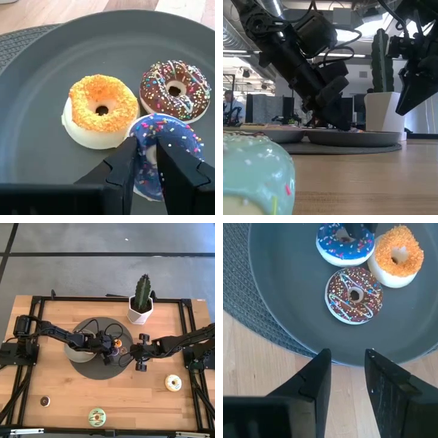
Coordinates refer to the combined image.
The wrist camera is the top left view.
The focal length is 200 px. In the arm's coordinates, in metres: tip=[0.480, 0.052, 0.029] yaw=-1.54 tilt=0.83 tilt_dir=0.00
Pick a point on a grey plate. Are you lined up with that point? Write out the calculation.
Grey plate: at (16, 128)
Going straight down, the gripper lands at: (146, 147)
Offset right in the image ≈ -0.085 m
Offset up in the image ≈ 0.020 m
Image right, in the arm's axes = (cos(yaw), sin(yaw)) = (cos(-1.54), sin(-1.54)) = (0.031, -1.000)
Image up, in the arm's axes = (-sin(yaw), cos(yaw)) = (1.000, 0.031)
Move = offset right × image right + offset up × image up = -0.085 × (0.031, -1.000) + 0.020 × (1.000, 0.031) = (0.017, 0.086) m
Target = tip + move = (0.480, 0.052) + (0.017, 0.086) = (0.497, 0.138) m
Distance to move = √(0.017² + 0.086²) = 0.088 m
Lined up (within 0.02 m)? 0.088 ≥ 0.02, so no
